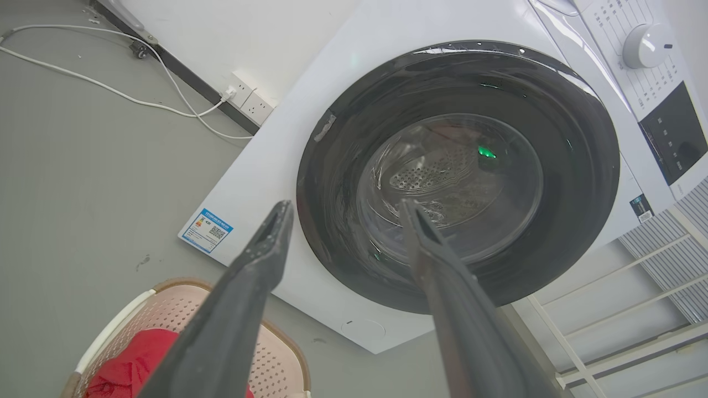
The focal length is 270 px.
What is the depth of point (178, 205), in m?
0.675
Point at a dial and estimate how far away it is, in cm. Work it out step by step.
Location: (647, 47)
Edges: (647, 23), (649, 67)
Apparent span = √((649 - 647)² + (67 - 23)²) = 44 px
Real span ≈ 5.9 cm
Depth = focal length · real span / apparent span = 270 · 5.9 / 44 = 36.2 cm
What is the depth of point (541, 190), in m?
0.432
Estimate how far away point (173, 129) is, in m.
0.833
